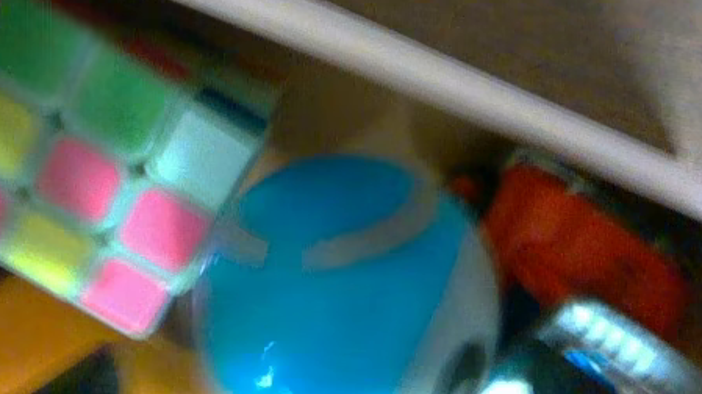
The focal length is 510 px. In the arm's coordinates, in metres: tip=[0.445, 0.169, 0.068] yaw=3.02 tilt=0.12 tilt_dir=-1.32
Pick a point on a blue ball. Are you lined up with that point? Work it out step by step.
Blue ball: at (347, 294)
Going straight down, the gripper lands at: (308, 368)
Gap right in the image ≈ 0.007 m
Gap up in the image ≈ 0.016 m
Image right, in the arm's axes = (cos(yaw), sin(yaw)) = (cos(3.02), sin(3.02)) = (-0.993, 0.121)
Image up, in the arm's axes = (-sin(yaw), cos(yaw)) = (-0.121, -0.993)
Move = gap right × image right + gap up × image up = 0.007 × (-0.993, 0.121) + 0.016 × (-0.121, -0.993) = (-0.009, -0.015) m
Target = tip + move = (0.445, 0.169) + (-0.009, -0.015) = (0.436, 0.154) m
Length of the move = √((-0.009)² + (-0.015)²) = 0.017 m
Lined up (within 0.02 m)? 0.017 < 0.02, so yes
